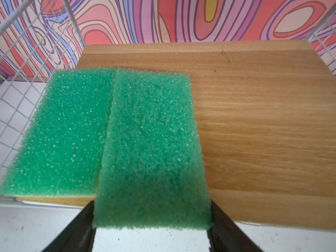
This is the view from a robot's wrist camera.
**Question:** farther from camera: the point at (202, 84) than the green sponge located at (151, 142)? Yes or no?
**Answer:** yes

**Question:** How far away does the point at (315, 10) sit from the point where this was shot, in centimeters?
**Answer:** 36

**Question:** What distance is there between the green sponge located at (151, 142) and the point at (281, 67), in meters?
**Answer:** 0.17

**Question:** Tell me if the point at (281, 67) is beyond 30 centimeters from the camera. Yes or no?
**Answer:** no

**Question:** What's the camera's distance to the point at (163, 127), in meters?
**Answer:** 0.11

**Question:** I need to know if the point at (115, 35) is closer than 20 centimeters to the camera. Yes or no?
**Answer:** no

